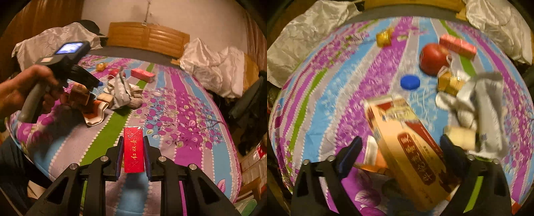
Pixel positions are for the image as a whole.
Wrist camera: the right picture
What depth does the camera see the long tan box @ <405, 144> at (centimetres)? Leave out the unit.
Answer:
10.2
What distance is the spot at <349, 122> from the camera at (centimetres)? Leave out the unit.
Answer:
17.3
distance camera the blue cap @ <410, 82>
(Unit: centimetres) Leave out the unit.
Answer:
19.4
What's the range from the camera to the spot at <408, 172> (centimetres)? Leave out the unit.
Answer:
8.4
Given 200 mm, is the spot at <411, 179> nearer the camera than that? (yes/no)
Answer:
Yes.
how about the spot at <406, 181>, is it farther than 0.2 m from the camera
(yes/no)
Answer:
No.
